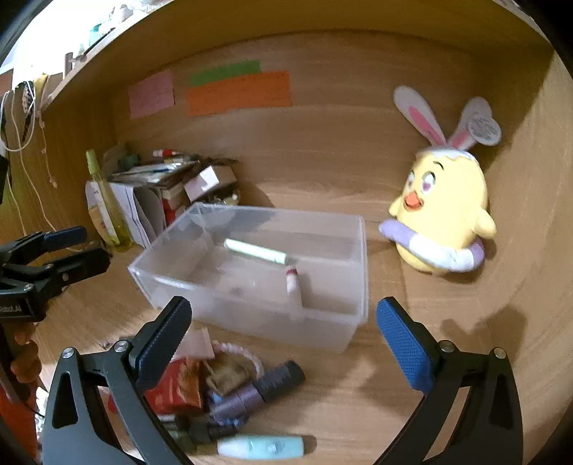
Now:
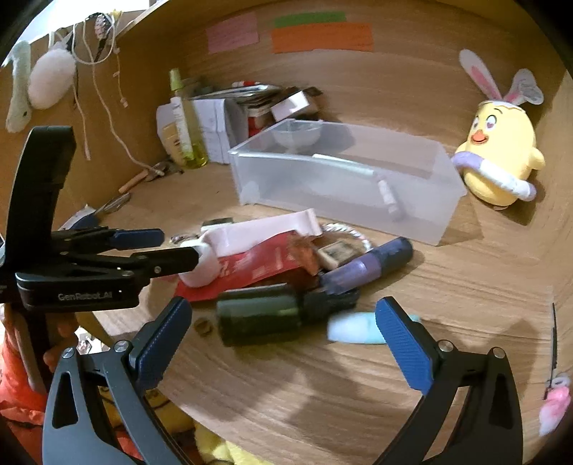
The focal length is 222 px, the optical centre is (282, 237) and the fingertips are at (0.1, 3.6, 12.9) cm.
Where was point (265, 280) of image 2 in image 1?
[162, 410]
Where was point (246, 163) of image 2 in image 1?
[147, 280]
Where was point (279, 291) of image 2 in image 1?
[169, 422]
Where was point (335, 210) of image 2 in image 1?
[233, 322]
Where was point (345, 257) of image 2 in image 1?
[231, 387]
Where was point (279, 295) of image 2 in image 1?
[169, 424]
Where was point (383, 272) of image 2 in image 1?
[267, 400]
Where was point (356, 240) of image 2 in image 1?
[247, 362]
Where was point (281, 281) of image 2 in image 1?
[172, 413]
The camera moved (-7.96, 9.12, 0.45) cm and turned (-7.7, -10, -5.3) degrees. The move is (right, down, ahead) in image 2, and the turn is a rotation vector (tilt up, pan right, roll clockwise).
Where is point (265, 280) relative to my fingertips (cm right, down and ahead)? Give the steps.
In image 1: (162, 410)
Lens distortion: too large to triangulate
Depth ≈ 16.5 cm
Right of the camera = (x - centre x) × depth / focal length = (265 - 282) × 16.5 / 222 = -1.3 cm
Down from the camera = (y - centre y) × depth / focal length = (280 - 237) × 16.5 / 222 = 3.2 cm
From the fingertips = (right, down, depth) - fingertips = (-1.3, 3.2, 16.5) - (0.1, 3.6, 12.9) = (-1.4, -0.4, 3.6) cm
Between the fingers? no
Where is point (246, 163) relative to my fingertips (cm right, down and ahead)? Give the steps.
In image 1: (147, 280)
Lens distortion: too large to triangulate
Depth ≈ 24.4 cm
Right of the camera ≈ -4.1 cm
Down from the camera ≈ -8.5 cm
From the fingertips = (right, down, depth) - fingertips = (-4.1, -8.5, 24.4) - (0.1, 3.6, 12.9) = (-4.2, -12.1, 11.5) cm
Between the fingers? no
